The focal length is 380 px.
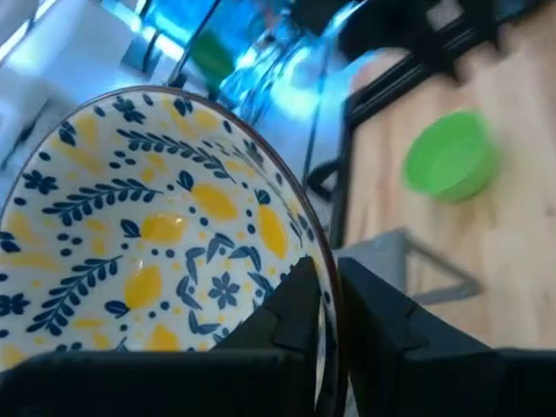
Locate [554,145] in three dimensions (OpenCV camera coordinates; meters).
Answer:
(0.300, -0.069, 0.391)

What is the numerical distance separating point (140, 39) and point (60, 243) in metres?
3.170

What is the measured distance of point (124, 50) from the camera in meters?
2.832

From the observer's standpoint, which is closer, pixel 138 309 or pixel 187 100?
pixel 187 100

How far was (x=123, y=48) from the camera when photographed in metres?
2.829

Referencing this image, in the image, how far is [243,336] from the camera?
0.063 m

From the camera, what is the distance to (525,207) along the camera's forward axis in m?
0.387

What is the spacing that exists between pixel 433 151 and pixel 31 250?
487mm

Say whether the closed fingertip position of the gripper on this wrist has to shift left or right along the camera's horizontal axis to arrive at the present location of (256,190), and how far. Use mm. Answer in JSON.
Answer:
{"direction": "left", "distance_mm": 22}

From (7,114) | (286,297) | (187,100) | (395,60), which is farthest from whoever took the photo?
(7,114)

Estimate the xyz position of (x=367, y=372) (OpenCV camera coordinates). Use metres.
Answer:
(0.018, 0.033, 0.075)

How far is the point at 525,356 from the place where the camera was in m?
0.034

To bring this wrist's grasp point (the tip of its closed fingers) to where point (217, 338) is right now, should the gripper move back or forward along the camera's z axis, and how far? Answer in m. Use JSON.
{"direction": "forward", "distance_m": 0.039}

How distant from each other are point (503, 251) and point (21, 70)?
10.330 feet

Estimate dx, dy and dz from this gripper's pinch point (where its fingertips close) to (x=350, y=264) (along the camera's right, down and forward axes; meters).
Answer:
(0.005, -0.005, -0.008)

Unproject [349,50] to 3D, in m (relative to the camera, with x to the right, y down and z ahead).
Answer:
(0.061, -0.134, 0.316)

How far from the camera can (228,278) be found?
0.150 meters

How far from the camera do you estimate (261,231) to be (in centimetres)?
13.9

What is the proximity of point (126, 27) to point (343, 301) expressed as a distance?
3.289 meters

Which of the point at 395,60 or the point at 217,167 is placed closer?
the point at 217,167

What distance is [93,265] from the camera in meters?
0.164

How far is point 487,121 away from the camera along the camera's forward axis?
486 mm

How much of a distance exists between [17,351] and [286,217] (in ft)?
0.383

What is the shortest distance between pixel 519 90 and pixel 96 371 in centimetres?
56.1

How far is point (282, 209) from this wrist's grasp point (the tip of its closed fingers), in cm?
2.9

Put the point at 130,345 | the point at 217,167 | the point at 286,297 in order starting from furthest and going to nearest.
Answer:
the point at 130,345 > the point at 217,167 > the point at 286,297

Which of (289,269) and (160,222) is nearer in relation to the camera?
(289,269)
